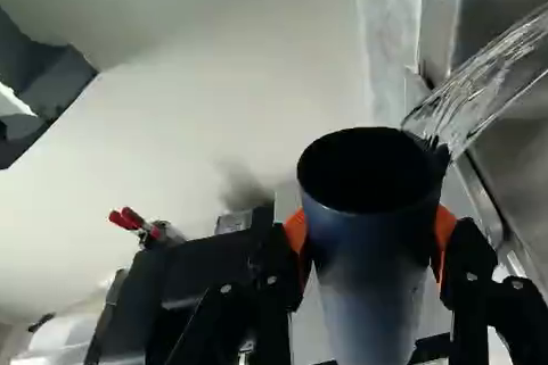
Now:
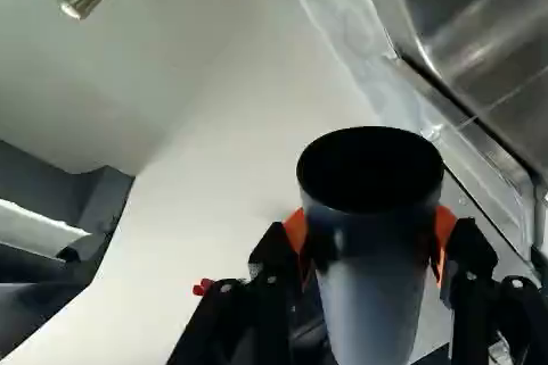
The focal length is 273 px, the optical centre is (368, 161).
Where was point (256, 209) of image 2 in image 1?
[214, 159]
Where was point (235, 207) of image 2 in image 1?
[192, 147]
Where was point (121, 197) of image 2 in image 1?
[75, 87]
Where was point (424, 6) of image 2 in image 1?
[469, 43]
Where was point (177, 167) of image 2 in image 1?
[149, 81]
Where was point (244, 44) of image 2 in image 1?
out of view
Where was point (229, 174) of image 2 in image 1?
[202, 112]
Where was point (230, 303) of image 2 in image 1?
on the gripper
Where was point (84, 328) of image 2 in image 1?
out of view
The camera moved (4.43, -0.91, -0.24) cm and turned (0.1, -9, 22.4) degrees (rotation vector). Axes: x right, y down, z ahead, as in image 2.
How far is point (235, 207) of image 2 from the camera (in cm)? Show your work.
Match in image 1: (192, 147)
Lens distortion: small
With the camera's turn undone = (192, 147) rotated by (-0.1, 9, -22.4) degrees = (254, 203)
Shift in x = 254 - 235 = 19 px
Pixels from centre = 254 - 368 = -114 px
Depth = (focal length * move right - pixels from centre * move ahead) / shift = (273 * 4.43 - (-114) * (-0.24)) / 19 = (1209.39 - 27.36) / 19 = 1182.03 / 19 = 62.2 cm
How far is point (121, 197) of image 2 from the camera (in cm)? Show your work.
Match in image 1: (75, 87)
Lens distortion: too large to triangulate
Estimated depth ≈ 45.4 cm
